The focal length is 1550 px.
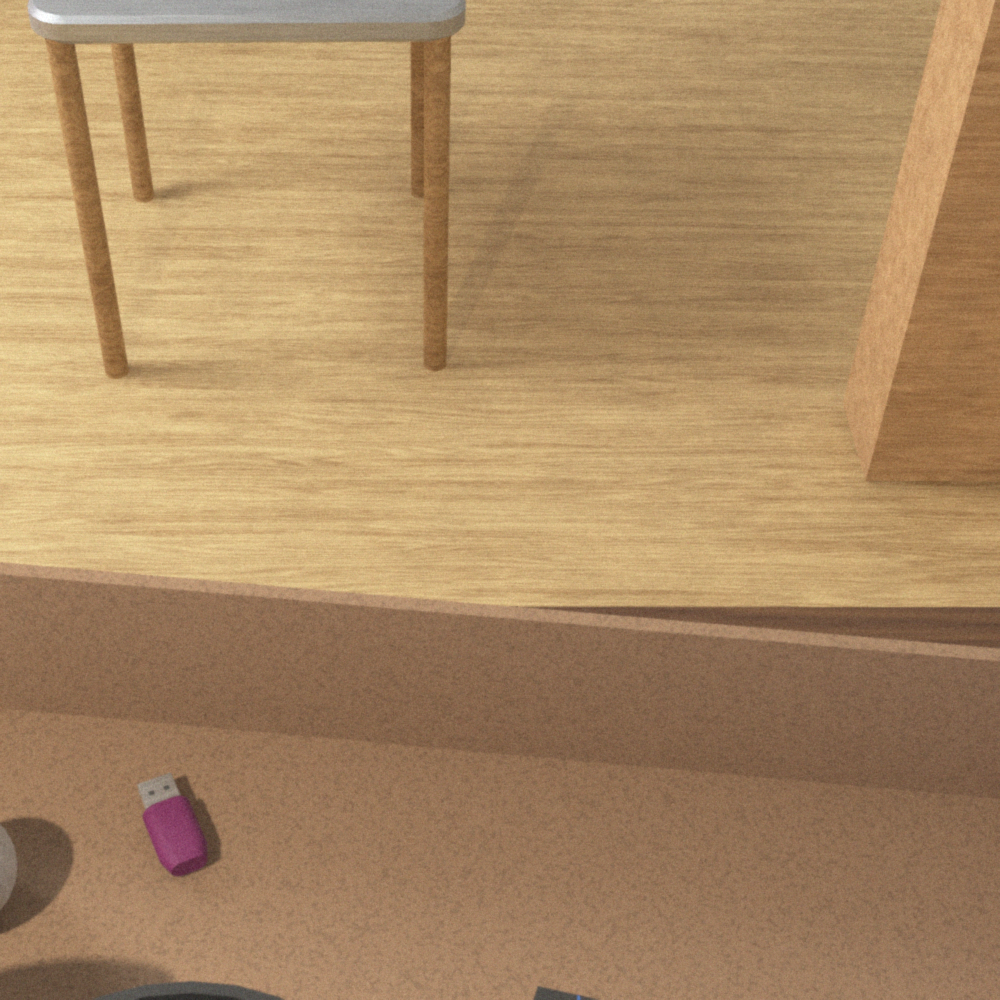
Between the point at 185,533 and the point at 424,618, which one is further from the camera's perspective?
the point at 185,533

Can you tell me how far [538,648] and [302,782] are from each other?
10.0 centimetres

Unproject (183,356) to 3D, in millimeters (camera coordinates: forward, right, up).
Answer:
(1879, -383, 174)

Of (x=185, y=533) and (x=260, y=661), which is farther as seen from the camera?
(x=185, y=533)

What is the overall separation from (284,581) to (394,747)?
1078 mm

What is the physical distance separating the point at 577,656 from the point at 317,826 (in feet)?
0.351

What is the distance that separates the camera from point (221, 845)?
522mm

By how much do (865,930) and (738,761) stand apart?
7.1 cm

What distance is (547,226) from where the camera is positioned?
2.109 metres

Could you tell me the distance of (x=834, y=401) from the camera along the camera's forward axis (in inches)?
73.23

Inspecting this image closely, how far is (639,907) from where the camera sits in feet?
1.674

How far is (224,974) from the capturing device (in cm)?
48.8

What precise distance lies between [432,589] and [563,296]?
54.2 centimetres

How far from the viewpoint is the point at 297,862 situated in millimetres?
518

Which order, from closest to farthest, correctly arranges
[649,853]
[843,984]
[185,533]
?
1. [843,984]
2. [649,853]
3. [185,533]

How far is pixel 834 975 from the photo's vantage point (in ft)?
1.623

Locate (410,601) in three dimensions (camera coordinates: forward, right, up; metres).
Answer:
(0.508, -0.029, -0.033)

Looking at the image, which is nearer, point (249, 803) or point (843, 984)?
point (843, 984)

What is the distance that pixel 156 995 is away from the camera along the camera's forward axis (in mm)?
379

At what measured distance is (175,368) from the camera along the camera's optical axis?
73.30 inches

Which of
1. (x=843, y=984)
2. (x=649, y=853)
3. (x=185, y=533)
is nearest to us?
(x=843, y=984)

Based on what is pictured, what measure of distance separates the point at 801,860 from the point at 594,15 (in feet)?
7.345

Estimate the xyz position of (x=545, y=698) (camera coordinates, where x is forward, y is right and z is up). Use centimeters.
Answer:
(53.0, 1.6, -6.8)
